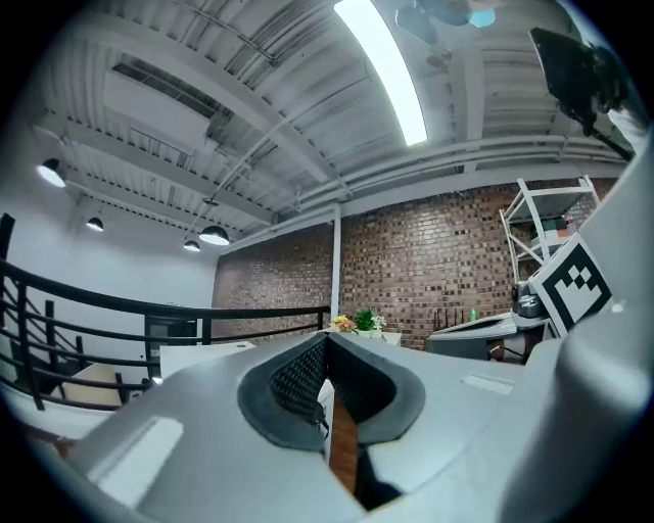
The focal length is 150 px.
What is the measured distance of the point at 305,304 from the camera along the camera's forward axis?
8.272 ft

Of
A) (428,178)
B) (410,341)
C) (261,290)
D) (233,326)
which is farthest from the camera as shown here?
(233,326)

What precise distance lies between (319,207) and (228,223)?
3120 mm

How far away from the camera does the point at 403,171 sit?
64.01 inches

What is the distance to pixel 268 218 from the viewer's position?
340.6 cm

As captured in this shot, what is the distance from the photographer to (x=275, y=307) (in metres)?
2.949

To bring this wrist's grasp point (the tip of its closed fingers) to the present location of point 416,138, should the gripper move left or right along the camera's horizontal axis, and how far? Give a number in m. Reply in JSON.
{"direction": "right", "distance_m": 0.747}

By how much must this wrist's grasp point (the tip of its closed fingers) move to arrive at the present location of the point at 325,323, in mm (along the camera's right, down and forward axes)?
(-27, 904, 2088)

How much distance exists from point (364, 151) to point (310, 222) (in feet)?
5.047

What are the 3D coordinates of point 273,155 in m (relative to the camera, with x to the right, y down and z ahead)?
(-0.769, -1.494, 1.919)

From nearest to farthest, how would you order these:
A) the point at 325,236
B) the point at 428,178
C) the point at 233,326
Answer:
the point at 428,178, the point at 325,236, the point at 233,326

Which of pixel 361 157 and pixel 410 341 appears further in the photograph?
pixel 361 157

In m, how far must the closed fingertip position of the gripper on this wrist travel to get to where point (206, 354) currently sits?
0.993

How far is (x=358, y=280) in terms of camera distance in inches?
81.71

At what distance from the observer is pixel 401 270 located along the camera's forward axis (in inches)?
69.83

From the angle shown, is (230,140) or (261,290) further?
(261,290)

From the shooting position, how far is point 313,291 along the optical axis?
2.482 m

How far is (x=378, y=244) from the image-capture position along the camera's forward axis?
6.606 feet

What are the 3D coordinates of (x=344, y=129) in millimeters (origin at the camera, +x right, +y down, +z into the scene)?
(217, -1556, 1518)

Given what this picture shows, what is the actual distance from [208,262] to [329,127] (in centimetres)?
579.7

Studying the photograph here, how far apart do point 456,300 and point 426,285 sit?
0.369 meters

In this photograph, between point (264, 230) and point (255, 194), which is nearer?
point (255, 194)

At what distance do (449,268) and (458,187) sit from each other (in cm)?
106.7

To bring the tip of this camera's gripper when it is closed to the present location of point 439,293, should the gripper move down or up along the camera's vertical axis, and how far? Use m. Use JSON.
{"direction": "down", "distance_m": 0.329}

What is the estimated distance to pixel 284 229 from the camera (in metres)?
3.324

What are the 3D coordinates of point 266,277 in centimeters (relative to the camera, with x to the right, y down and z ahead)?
(-137.2, 41.3, 335.5)

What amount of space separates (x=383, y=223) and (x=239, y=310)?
1984 mm
